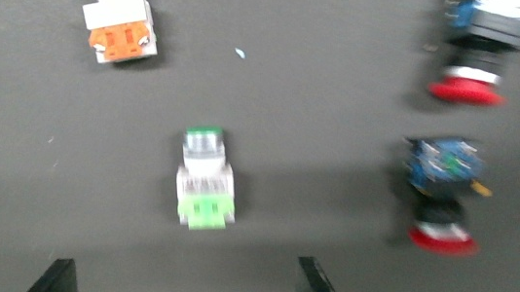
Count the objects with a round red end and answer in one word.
Two
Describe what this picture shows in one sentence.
Several small electronic-looking parts, some white with orange or green pieces and some dark with round red ends, lie spread out on a dark grey surface.
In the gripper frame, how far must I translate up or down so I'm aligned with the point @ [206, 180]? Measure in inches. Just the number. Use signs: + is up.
1.2
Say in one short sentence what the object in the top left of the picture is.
It is a small white block-like part with an orange piece on it.
